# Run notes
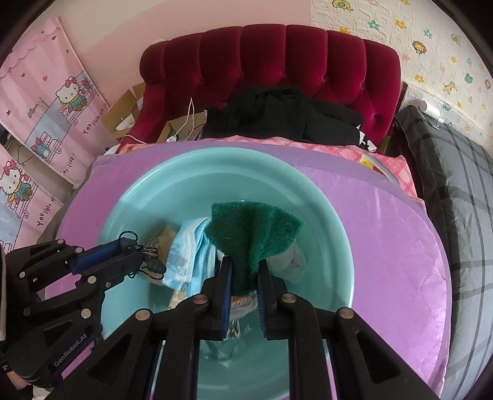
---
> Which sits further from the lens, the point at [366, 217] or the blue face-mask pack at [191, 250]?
the point at [366, 217]
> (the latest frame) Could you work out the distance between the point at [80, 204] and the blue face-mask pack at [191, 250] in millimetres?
358 millimeters
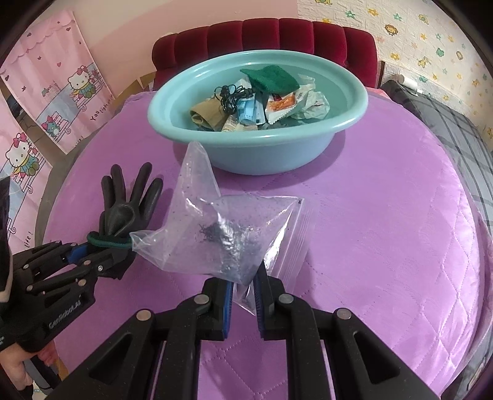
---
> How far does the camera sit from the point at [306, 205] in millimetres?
197 millimeters
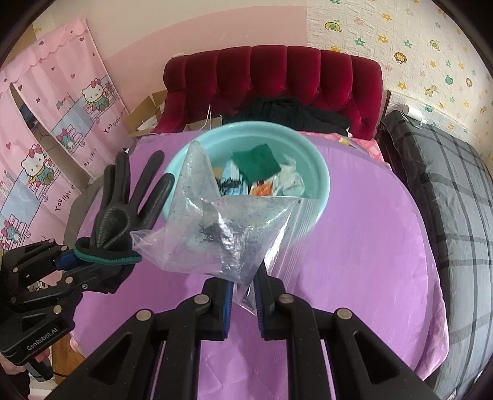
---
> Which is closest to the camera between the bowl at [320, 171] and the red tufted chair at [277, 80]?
the bowl
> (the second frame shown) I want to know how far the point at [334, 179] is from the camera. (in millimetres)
206 millimeters
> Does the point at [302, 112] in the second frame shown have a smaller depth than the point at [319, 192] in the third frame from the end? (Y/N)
N
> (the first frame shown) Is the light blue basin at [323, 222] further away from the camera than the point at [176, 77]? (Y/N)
N
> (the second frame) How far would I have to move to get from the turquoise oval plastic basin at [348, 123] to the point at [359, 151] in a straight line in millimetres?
126 millimeters
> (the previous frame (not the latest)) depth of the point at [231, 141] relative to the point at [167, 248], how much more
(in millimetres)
32 millimeters
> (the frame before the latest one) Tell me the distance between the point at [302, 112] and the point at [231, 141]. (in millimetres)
188 millimeters
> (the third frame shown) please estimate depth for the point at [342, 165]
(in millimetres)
374 millimeters
